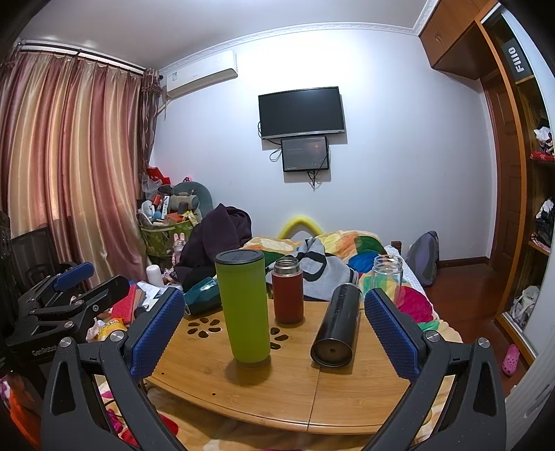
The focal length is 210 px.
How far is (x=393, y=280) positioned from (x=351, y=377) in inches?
8.15

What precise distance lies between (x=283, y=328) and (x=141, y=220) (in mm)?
2064

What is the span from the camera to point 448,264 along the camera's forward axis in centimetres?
166.4

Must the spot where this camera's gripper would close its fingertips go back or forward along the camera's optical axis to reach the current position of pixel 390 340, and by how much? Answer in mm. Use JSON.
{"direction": "back", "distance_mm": 51}

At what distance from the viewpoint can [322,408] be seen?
0.647 feet

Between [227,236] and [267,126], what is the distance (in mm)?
1170

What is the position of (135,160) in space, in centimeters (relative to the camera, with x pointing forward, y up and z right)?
(190.6, 76.4, -149.4)

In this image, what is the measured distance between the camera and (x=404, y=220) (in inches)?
67.66

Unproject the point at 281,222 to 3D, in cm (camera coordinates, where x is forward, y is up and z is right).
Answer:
(203.5, 8.2, 7.9)

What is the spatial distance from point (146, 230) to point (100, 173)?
2.455ft

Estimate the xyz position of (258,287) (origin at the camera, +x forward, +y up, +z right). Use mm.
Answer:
(265, -72, -18)

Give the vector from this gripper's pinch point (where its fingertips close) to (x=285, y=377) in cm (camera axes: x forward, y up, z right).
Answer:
(13.1, -17.8, 1.7)

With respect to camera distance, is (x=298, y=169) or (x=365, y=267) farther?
(x=298, y=169)

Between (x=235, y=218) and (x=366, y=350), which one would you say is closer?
(x=366, y=350)

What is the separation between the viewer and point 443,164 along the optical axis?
148.2cm

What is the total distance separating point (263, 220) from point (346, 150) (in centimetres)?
101.9

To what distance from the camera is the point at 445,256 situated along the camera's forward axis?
166.2 centimetres

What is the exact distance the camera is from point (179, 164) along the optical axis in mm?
2158

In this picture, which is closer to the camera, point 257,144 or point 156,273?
point 156,273

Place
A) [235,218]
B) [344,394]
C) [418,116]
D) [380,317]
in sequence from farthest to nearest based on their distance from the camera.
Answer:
[418,116] > [235,218] > [344,394] > [380,317]

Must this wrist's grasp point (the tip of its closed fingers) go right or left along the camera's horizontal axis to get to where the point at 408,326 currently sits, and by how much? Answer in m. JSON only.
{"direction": "right", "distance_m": 0.058}

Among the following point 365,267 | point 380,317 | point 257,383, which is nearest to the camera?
point 380,317

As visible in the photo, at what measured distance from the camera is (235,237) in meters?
1.177

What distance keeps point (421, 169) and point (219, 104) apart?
2073 millimetres

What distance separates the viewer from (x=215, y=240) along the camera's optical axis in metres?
1.155

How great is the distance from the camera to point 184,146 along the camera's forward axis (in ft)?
6.870

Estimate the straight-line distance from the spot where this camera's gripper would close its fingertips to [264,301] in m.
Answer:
0.160
